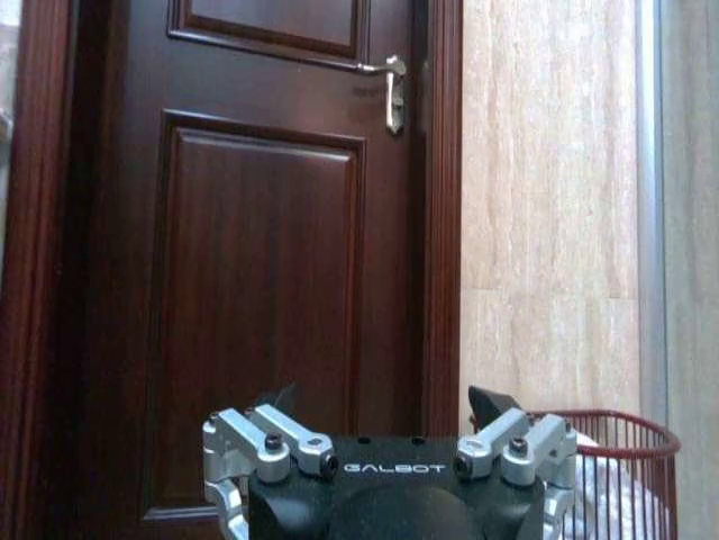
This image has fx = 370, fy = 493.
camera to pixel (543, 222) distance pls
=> 86.6 cm
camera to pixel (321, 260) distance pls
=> 84.1 cm
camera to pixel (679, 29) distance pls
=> 96.2 cm
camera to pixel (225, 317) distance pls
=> 78.4 cm
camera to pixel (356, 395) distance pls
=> 83.9 cm
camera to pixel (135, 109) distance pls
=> 76.5 cm
